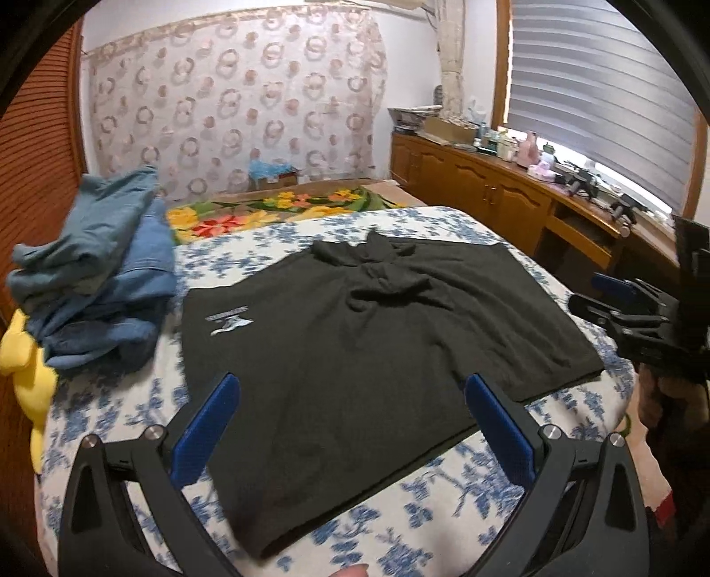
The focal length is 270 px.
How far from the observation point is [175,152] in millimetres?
1450

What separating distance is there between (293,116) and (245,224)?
1.197 metres

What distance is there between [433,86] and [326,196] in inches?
66.98

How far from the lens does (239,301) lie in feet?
0.890

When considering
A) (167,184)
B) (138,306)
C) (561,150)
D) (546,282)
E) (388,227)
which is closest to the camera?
(138,306)

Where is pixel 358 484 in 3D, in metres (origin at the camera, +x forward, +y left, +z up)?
(0.142, -0.003, -0.119)

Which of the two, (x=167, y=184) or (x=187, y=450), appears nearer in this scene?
(x=187, y=450)

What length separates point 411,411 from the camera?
18.7 cm

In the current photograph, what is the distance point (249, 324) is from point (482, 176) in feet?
5.070

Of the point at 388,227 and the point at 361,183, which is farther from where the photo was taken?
the point at 361,183

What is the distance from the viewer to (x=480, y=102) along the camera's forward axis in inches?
58.96

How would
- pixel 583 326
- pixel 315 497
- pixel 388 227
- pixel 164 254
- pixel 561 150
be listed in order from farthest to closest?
pixel 561 150
pixel 388 227
pixel 583 326
pixel 164 254
pixel 315 497

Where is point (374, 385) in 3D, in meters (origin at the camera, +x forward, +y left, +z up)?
(0.205, -0.016, -0.070)

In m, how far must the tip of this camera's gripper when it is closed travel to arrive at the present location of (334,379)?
0.085

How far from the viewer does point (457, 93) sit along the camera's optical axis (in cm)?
157.1

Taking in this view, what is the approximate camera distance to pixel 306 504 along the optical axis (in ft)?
0.418

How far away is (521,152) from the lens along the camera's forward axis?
4.070 ft

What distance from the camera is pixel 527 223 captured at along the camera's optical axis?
1.133 meters

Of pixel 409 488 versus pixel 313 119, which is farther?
pixel 313 119

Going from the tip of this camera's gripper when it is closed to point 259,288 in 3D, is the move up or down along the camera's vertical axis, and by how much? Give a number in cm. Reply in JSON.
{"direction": "up", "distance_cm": 4.3}

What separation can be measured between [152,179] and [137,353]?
226 millimetres

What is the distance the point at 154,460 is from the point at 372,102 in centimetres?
234.4

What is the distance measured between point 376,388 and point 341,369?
0.033m

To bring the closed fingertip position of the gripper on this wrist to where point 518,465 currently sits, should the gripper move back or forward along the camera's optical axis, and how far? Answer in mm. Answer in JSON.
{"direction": "back", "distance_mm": 72}

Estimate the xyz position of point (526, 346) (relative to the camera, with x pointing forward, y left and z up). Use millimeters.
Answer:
(231, -174, -52)

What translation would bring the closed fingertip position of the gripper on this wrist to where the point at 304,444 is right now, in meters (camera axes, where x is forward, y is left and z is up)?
(0.034, 0.033, -0.067)

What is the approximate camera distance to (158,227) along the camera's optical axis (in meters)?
0.236
